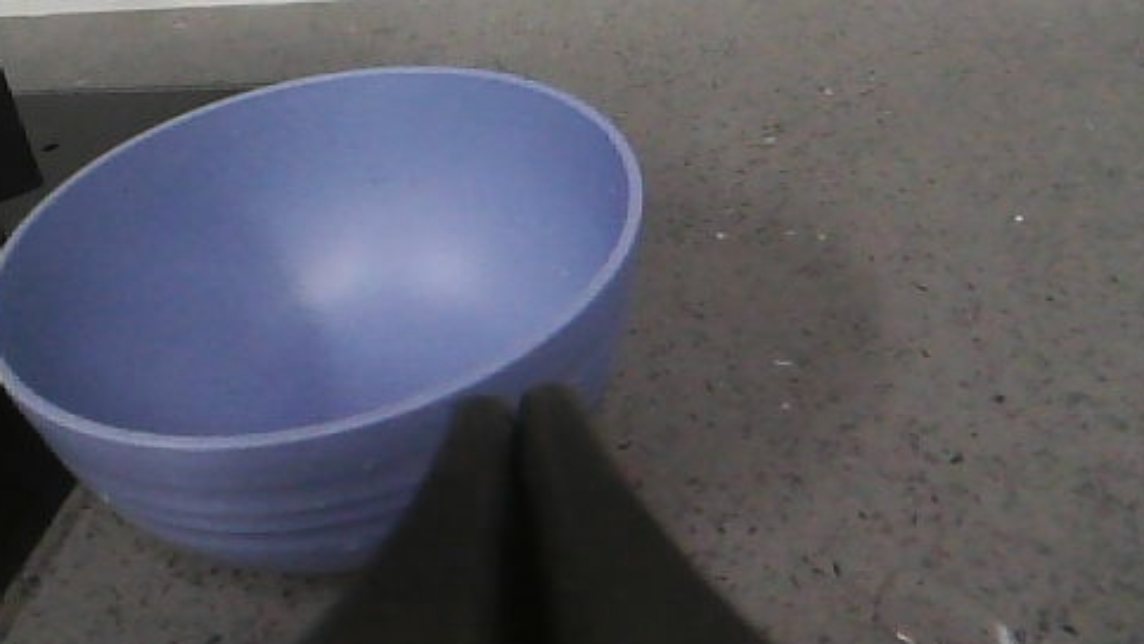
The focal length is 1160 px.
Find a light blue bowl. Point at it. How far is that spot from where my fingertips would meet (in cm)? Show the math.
Where the fingertips would meet: at (529, 477), depth ≈ 11.7 cm
Light blue bowl: at (242, 318), depth ≈ 31.9 cm
Ahead = object depth − fingertip depth = 31.9 − 11.7 = 20.2 cm
Right of the fingertips ≈ -7.8 cm
Down from the fingertips ≈ 1.1 cm
Distance = √(ahead² + right² + down²) = √(20.2² + (-7.8)² + 1.1²) = 21.7 cm
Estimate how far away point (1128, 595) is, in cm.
23.9
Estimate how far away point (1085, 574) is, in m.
0.245
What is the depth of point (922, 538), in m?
0.257
